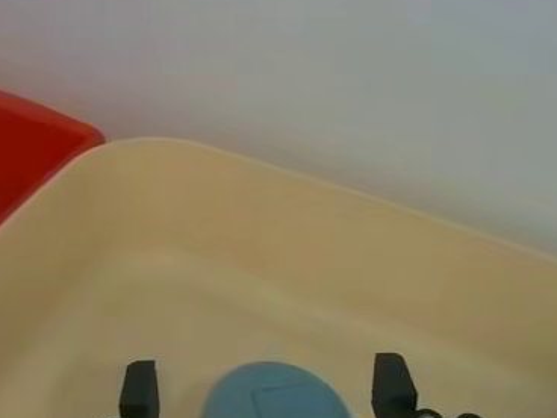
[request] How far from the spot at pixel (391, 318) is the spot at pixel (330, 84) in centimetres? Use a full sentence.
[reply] The spot at pixel (330, 84) and the spot at pixel (391, 318) are 12.9 cm apart.
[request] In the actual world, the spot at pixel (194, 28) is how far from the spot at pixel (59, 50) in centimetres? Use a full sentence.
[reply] The direct distance between the spot at pixel (194, 28) and the spot at pixel (59, 50) works out to 8.9 cm.
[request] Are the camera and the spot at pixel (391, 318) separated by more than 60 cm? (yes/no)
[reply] No.
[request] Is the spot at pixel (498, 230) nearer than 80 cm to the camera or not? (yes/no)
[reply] Yes.
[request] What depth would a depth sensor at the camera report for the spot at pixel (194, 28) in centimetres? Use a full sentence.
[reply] The distance from the camera to the spot at pixel (194, 28) comes out to 32.5 cm.
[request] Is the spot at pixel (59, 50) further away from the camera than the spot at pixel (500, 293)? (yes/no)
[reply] Yes.
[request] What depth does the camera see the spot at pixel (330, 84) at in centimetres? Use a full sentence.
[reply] In this image, the depth of the spot at pixel (330, 84) is roughly 32.3 cm.
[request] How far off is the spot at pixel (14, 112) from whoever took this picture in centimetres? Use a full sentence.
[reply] The distance between the lens and the spot at pixel (14, 112) is 30.0 cm.
